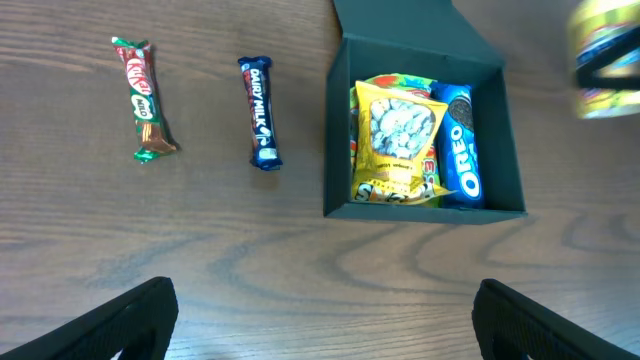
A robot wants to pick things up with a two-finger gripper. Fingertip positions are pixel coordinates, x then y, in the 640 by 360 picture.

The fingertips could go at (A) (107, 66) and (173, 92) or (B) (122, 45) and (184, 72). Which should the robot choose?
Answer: A

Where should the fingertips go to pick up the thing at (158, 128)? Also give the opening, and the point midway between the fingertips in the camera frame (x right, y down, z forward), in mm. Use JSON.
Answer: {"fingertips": [[125, 104], [168, 98]], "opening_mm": 43, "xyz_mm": [-188, -85, 348]}

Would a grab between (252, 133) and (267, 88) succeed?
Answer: No

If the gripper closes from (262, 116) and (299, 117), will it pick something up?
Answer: No

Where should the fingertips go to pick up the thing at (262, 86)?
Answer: [[240, 117], [279, 114]]

